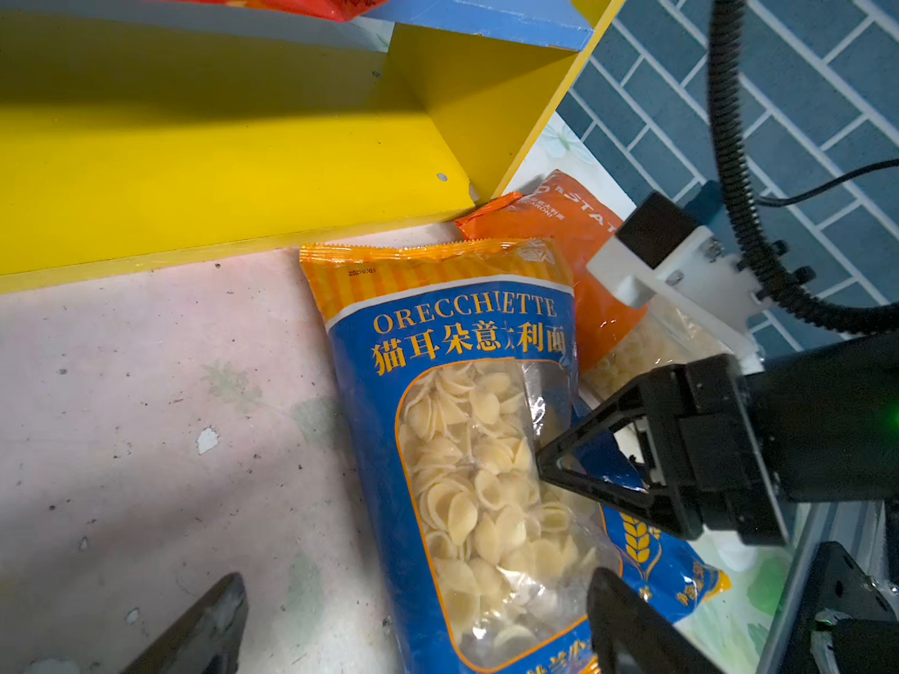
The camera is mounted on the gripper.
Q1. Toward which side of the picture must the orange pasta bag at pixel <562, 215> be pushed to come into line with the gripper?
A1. left

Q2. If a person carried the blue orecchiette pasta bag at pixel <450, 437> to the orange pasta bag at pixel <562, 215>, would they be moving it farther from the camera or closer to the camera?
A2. farther

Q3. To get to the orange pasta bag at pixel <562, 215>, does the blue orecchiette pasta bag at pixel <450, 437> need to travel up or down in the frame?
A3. up

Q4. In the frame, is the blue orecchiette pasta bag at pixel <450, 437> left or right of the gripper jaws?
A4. right

